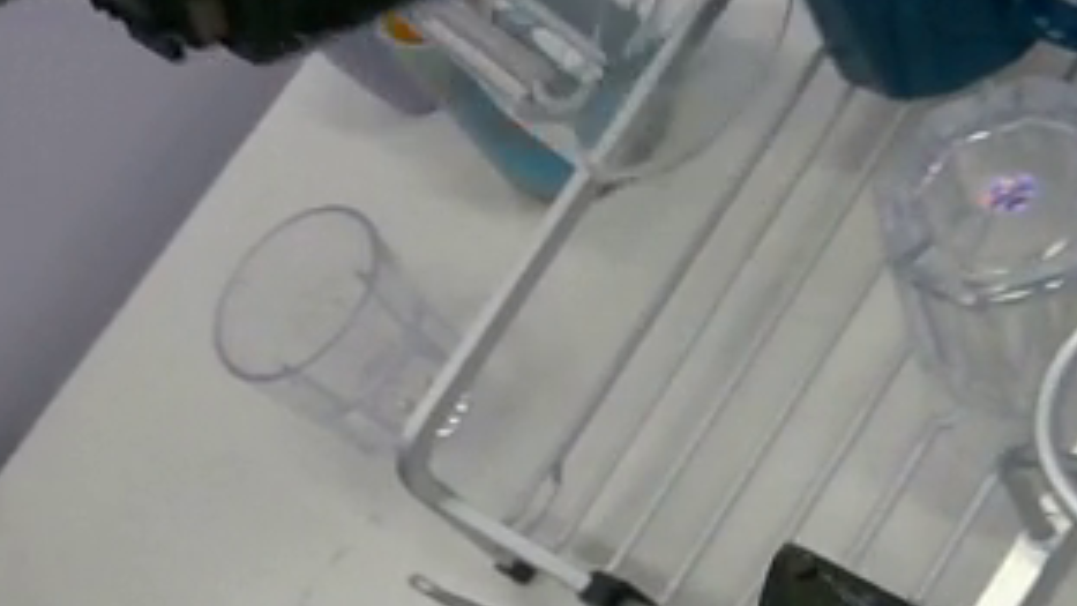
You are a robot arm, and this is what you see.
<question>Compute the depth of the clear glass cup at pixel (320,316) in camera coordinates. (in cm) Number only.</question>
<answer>59.4</answer>
